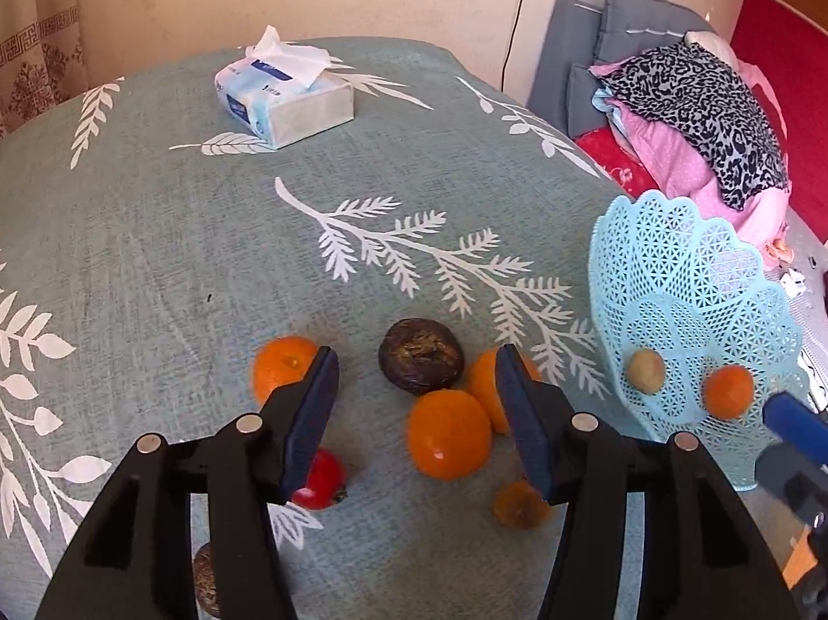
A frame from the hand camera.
Side to side, the width of the dark wrinkled fruit near [418, 354] is about 41mm.
Between the tissue box and the dark wrinkled fruit near [418, 354], the one that lies farther from the camera is the tissue box.
In this photo, of the small red fruit near [324, 488] and the smaller orange near [285, 359], the more distant one is the smaller orange.
